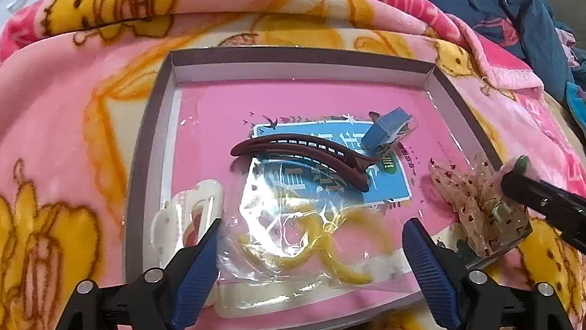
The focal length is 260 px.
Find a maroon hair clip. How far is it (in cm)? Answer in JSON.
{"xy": [340, 158], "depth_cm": 19.1}
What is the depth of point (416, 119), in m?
0.274
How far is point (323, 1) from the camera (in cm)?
31.6
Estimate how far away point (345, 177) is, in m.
0.196
